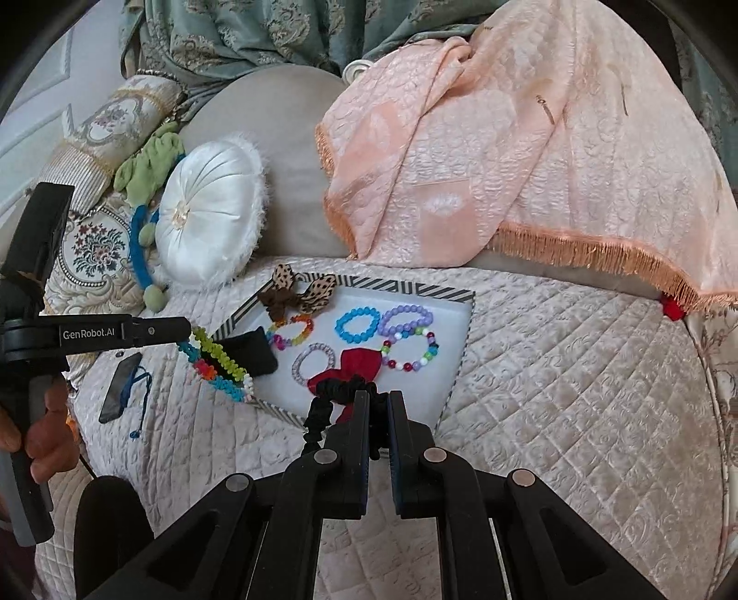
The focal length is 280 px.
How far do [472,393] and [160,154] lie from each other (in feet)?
3.349

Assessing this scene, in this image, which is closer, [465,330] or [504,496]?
[504,496]

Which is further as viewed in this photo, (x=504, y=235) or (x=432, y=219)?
(x=432, y=219)

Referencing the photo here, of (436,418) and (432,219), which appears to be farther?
(432,219)

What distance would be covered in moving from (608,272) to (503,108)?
0.307 meters

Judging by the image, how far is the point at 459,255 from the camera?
0.440 m

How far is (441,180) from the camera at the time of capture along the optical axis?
393mm

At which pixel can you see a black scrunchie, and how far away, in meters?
(318,411), 0.139 meters

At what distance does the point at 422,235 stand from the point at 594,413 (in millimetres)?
366

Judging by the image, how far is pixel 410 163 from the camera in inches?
16.07

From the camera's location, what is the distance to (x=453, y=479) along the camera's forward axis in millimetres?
65

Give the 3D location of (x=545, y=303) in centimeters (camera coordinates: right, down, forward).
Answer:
(25.1, -3.5, 35.6)

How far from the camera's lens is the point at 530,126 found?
28.5 centimetres

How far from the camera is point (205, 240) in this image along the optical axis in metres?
0.504

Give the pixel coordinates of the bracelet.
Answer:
(224, 362)

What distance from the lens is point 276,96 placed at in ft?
1.522

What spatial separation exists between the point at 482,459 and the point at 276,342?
0.288 metres

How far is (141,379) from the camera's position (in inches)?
14.65

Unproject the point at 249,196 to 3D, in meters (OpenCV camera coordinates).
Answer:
(-0.249, -0.269, 0.500)
